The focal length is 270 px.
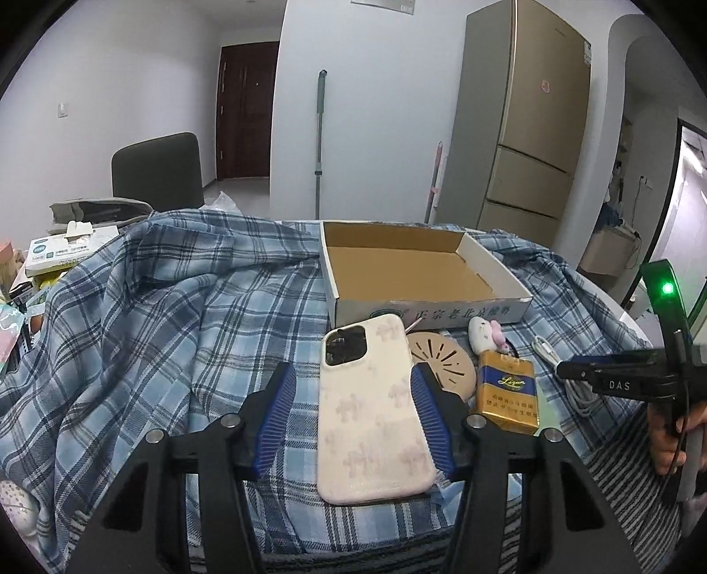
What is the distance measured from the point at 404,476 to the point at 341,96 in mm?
1452

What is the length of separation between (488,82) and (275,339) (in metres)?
1.33

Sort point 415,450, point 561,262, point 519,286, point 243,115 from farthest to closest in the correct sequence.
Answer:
point 243,115 > point 561,262 > point 519,286 > point 415,450

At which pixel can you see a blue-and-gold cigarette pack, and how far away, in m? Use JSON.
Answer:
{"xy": [506, 388], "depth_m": 0.186}

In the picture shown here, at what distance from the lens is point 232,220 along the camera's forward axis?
315mm

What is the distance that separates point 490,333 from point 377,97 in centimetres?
134.3

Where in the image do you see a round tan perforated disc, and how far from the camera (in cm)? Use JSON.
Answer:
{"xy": [441, 359], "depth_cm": 22.6}

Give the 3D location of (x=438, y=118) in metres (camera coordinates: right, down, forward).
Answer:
(0.458, -0.963, 1.176)

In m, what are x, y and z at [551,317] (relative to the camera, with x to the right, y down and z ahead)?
(0.293, 0.029, 0.324)

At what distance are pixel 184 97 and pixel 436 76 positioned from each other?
8.698ft

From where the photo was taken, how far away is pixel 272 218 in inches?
55.98

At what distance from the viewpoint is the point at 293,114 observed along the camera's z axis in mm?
1098

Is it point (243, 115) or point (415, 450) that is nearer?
point (415, 450)

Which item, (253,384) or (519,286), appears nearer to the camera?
(253,384)

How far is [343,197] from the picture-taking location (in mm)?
1399

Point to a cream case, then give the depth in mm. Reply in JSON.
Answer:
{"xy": [375, 411], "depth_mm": 166}

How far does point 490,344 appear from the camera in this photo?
0.24m

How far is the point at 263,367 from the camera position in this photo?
0.702 ft

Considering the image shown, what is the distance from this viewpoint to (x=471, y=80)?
922 millimetres

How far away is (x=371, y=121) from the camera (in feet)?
3.83
